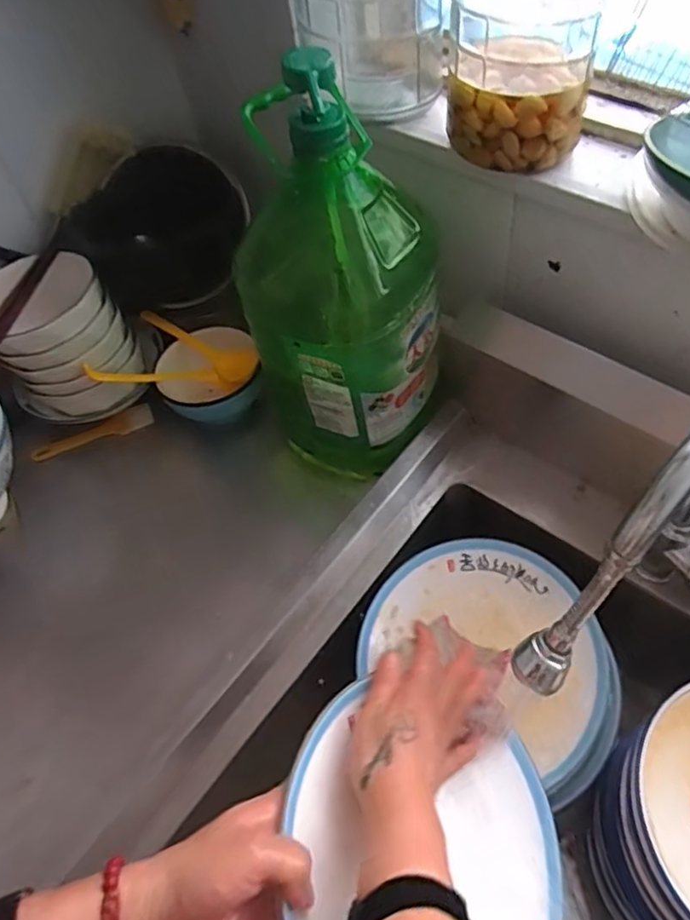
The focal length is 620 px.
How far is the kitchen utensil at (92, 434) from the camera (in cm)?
83.0
